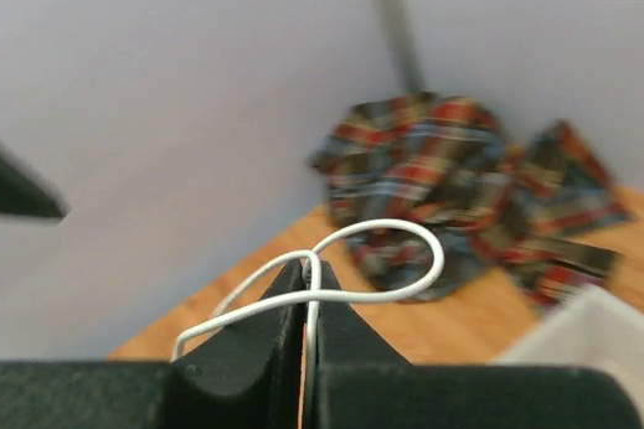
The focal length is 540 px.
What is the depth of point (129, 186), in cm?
71.6
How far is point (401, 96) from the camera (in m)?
0.886
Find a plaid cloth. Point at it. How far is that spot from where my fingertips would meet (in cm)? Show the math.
Where the fingertips would meet: at (309, 274), depth ~ 14.9 cm
Plaid cloth: at (415, 160), depth ~ 71.9 cm
Ahead = object depth - fingertip depth = 71.9 - 14.9 = 57.0 cm
Right of the fingertips ~ 11.9 cm
Down from the fingertips ~ -7.8 cm
Distance = sqrt(ahead**2 + right**2 + down**2) = sqrt(57.0**2 + 11.9**2 + (-7.8)**2) = 58.7 cm
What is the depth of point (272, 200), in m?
0.839
